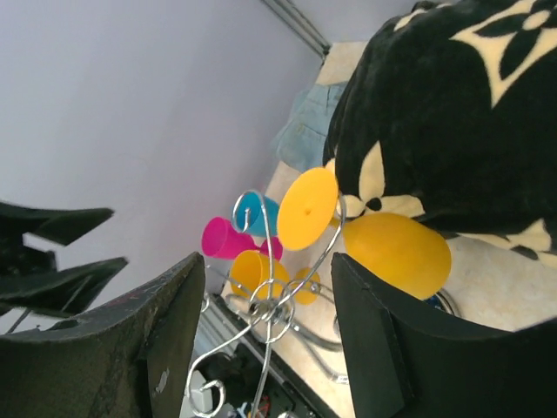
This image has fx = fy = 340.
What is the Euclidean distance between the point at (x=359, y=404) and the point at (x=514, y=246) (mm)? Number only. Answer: 392
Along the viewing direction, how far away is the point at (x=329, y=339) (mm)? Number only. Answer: 627
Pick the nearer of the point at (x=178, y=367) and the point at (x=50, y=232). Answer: point at (x=178, y=367)
